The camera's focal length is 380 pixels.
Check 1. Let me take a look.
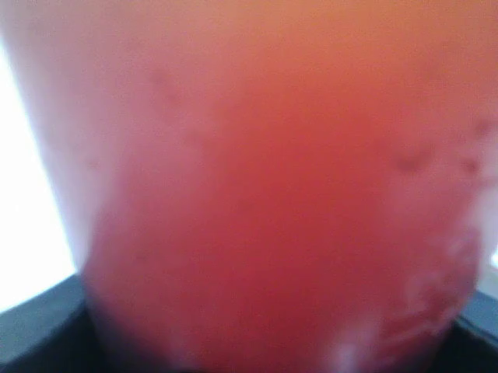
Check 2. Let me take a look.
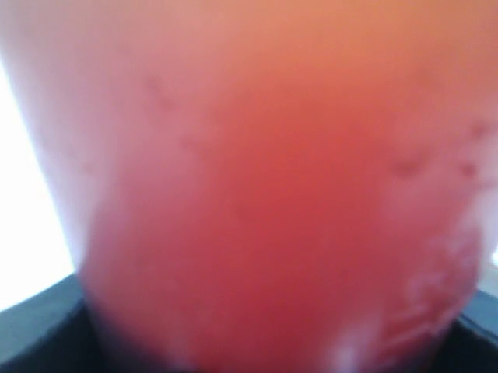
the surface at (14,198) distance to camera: 17 cm
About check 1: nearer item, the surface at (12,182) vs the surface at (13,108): The surface at (12,182)
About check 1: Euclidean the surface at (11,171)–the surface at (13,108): 6 cm
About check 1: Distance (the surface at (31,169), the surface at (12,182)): 1 cm
